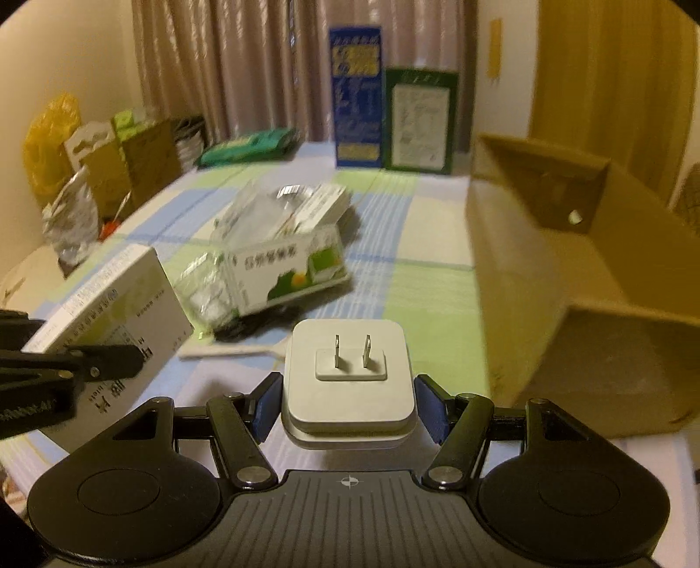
> Along the viewing direction, how far away is the point at (x=95, y=244)? Give it in centimeters.
87.9
> Tell which is farther away: the point at (x=232, y=327) or the point at (x=303, y=410).
point at (x=232, y=327)
> From the point at (x=457, y=196), how far is the point at (x=265, y=549)? Give it in centimeters.
53.0
> Any idea how far the point at (x=284, y=137) is from the point at (x=303, y=410)? Give it in centimeters.
67.3
> Which is closer: the point at (x=284, y=137), the point at (x=265, y=549)?
point at (x=265, y=549)
> How much distance separates the camera from the point at (x=266, y=101)? Give it in centimeters.
135.8
> I'd like the distance from the camera to the point at (x=457, y=196). Give it in centimeters.
48.8
